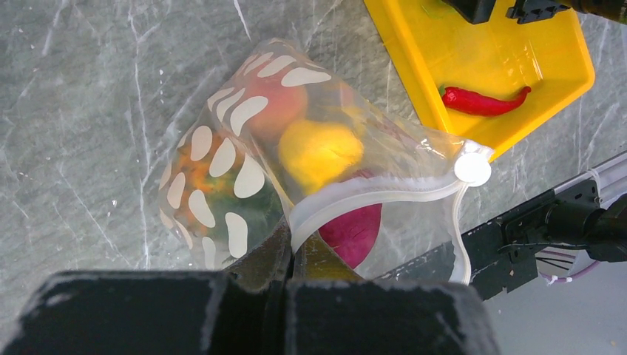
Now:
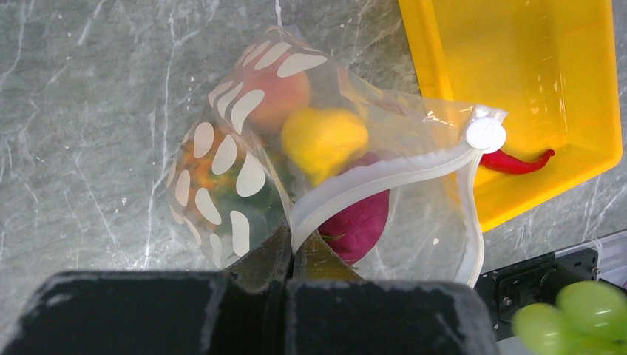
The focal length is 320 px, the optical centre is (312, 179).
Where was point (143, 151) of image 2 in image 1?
[125, 150]
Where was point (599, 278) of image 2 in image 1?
[602, 207]
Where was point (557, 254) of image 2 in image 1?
[556, 190]
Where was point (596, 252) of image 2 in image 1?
[594, 182]
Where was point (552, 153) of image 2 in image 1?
[528, 90]
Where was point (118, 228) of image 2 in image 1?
[113, 231]
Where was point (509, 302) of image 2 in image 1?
[518, 245]
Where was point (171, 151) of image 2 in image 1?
[152, 146]
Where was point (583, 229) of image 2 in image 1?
[576, 161]
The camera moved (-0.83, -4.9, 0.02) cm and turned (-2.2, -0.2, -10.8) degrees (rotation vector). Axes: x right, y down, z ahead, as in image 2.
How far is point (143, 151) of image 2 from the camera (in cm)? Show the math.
Match in image 1: (125, 150)
Lens distortion: small
Without the rotation = (125, 150) rotated by (2.2, 0.2, 10.8) degrees = (135, 103)
Disparity in y = 103 - 151 = -48 px
Pixels from centre = 103 - 179 = -76 px
Depth = (focal length * move down - pixels from centre * move ahead) / disparity = (320 * (-4.9) - (-76) * 0.02) / (-48) = (-1568 - (-1.52)) / (-48) = -1566.48 / (-48) = 32.6 cm
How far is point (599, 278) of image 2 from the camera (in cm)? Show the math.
Match in image 1: (602, 207)
Lens distortion: small
Without the rotation = (602, 207) rotated by (2.2, 0.2, 10.8) degrees = (593, 249)
Disparity in y = 249 - 278 = -29 px
Pixels from centre = 249 - 179 = 70 px
Depth = (focal length * move down - pixels from centre * move ahead) / disparity = (320 * (-4.9) - 70 * 0.02) / (-29) = (-1568 - 1.4) / (-29) = -1569.4 / (-29) = 54.1 cm
